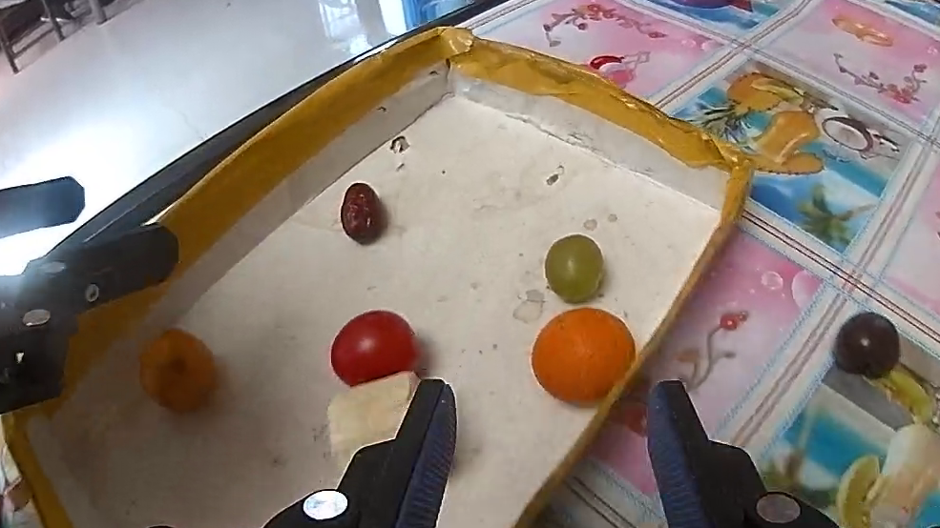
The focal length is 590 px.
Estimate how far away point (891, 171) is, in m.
0.288
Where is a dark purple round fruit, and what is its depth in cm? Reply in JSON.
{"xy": [869, 340], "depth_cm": 19.6}
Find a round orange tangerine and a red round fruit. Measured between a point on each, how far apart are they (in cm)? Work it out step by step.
Round orange tangerine: at (583, 354), depth ~ 18.6 cm
Red round fruit: at (376, 345), depth ~ 19.6 cm
Gap in the image plane ~ 7.1 cm
Depth gap = 19.6 - 18.6 = 1.0 cm
Total distance = sqrt(gap in the image plane**2 + depth gap**2) = sqrt(7.1**2 + 1.0**2) = 7.2 cm
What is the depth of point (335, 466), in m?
0.190
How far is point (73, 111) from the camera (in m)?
1.821
